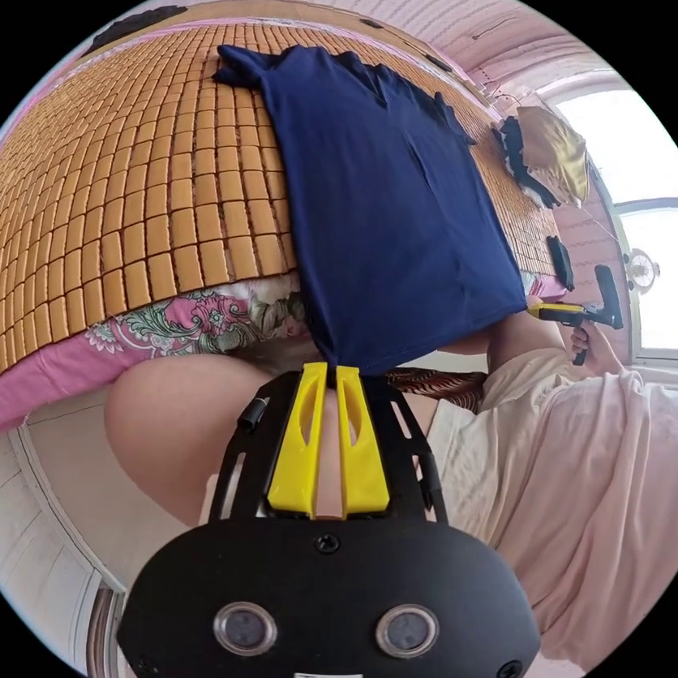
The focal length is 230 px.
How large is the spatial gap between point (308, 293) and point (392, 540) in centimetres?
21.6

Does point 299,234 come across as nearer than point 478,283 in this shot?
Yes

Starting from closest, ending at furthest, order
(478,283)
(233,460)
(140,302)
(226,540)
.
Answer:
(226,540), (233,460), (140,302), (478,283)

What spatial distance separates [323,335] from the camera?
24.2 cm

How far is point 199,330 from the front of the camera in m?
0.20

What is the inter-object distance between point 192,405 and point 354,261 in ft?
0.72

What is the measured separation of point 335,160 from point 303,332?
235 mm

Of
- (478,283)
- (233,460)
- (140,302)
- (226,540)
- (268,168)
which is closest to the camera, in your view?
(226,540)

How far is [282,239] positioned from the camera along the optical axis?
22.4 cm

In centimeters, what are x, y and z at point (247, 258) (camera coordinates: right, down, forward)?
(-8.7, -7.9, 20.5)

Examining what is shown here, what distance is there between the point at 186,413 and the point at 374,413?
15.6 cm

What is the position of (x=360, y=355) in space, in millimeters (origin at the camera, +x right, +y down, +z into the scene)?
(24, 19, 257)

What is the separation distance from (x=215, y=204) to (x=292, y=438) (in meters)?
0.24

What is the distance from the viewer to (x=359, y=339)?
0.26m

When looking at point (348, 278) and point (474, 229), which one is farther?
point (474, 229)

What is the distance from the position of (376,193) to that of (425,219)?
8.7 centimetres

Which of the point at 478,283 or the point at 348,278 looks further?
the point at 478,283

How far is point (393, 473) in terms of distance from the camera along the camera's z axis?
0.211 ft

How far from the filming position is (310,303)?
0.766ft

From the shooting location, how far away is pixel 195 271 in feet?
0.60

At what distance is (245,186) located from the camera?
0.21 m

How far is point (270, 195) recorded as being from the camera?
0.22 metres

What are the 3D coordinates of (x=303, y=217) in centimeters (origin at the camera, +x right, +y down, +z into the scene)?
(-3.8, -13.4, 23.2)
